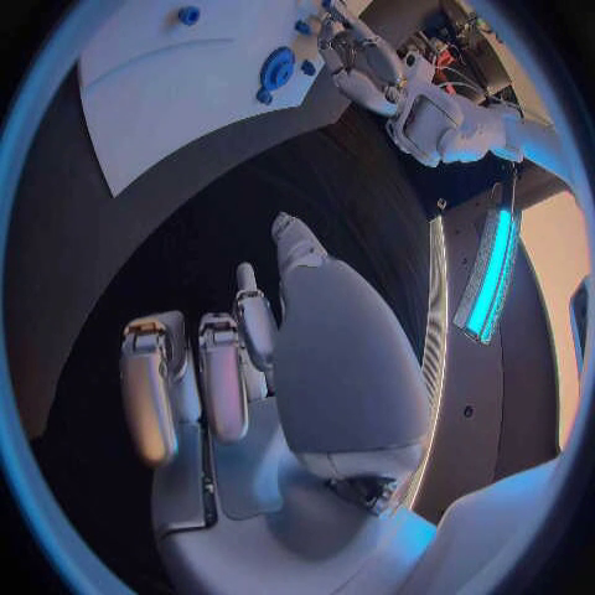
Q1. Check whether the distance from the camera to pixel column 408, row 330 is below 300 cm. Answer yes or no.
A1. Yes.

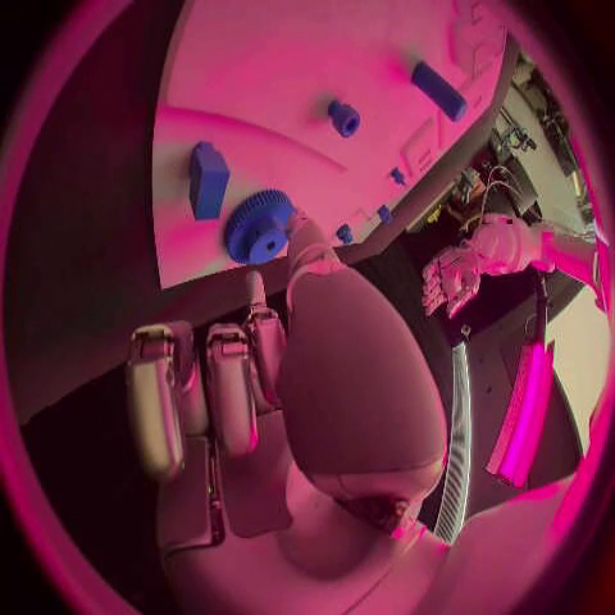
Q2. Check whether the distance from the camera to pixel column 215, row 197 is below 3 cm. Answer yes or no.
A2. No.

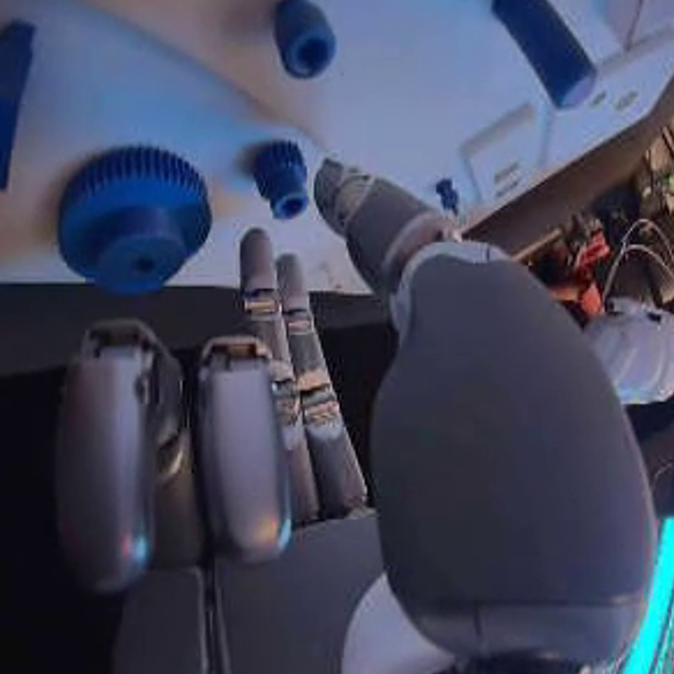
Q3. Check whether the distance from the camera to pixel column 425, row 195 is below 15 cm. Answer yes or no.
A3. No.

